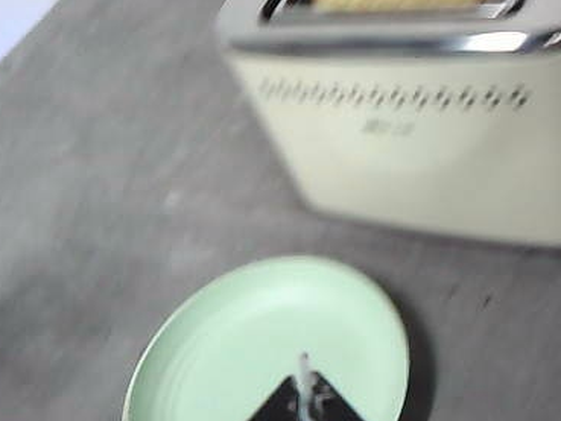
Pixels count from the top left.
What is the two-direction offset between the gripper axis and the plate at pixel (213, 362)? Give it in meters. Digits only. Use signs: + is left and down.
[+0.065, +0.173]

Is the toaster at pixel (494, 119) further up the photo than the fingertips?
yes

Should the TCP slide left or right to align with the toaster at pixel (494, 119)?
right

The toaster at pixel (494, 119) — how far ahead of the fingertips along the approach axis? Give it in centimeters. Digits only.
25.0

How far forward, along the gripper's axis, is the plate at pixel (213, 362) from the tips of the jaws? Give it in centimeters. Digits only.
31.5

